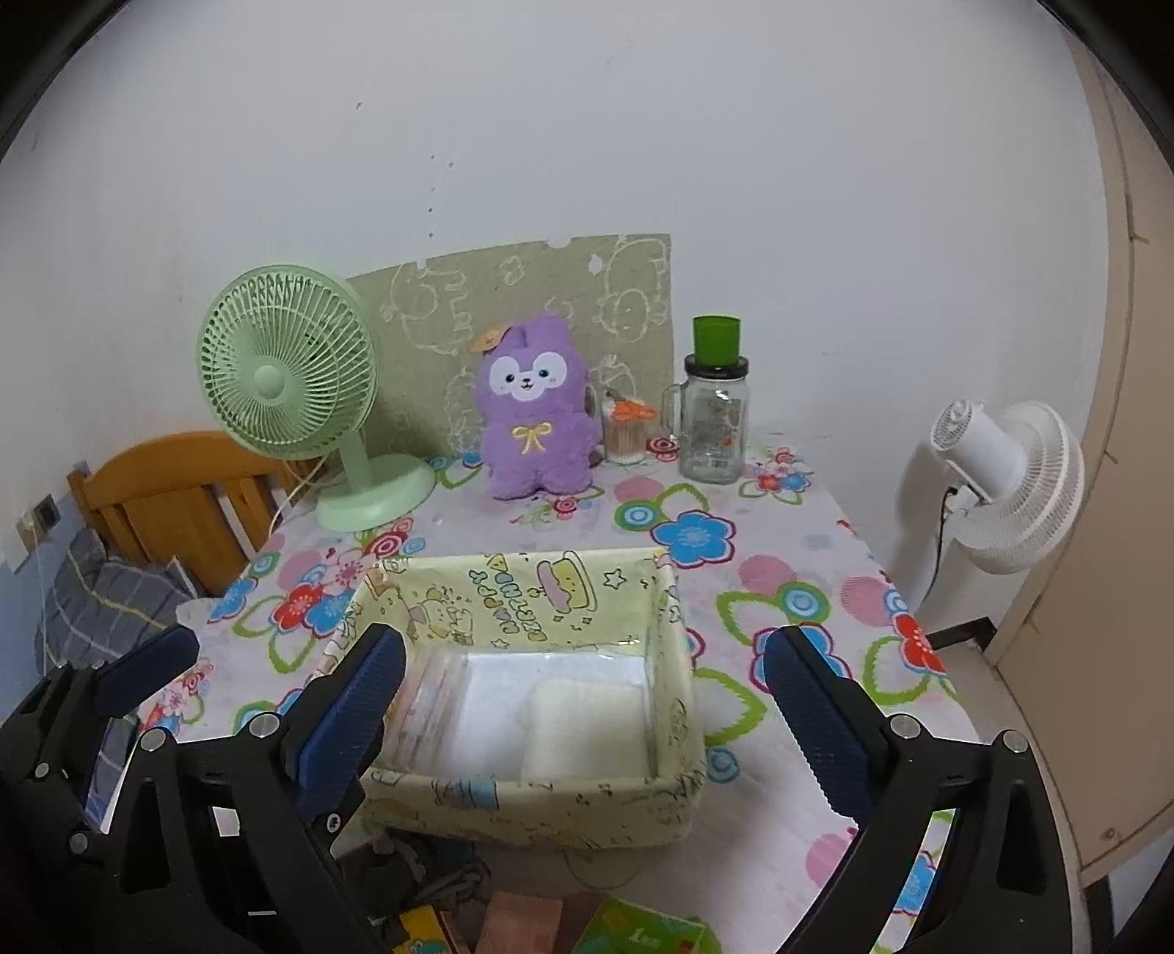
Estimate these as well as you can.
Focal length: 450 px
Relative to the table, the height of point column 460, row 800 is 0.093 meters.
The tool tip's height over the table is 0.171 meters.
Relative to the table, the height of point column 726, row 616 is 0.000 meters.
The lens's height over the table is 0.271 meters.
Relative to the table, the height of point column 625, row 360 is 0.113 meters.
